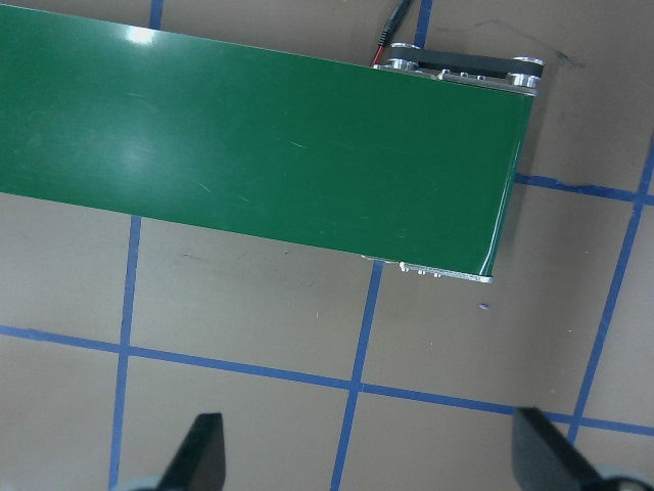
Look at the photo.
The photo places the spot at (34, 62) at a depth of 14.8 in.
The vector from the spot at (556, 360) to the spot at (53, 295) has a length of 20.6 in.
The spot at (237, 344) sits 19.4 in from the camera.
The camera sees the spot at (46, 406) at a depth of 20.1 in.
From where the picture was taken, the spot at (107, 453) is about 20.5 in away.
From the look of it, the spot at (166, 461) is 20.5 in from the camera.
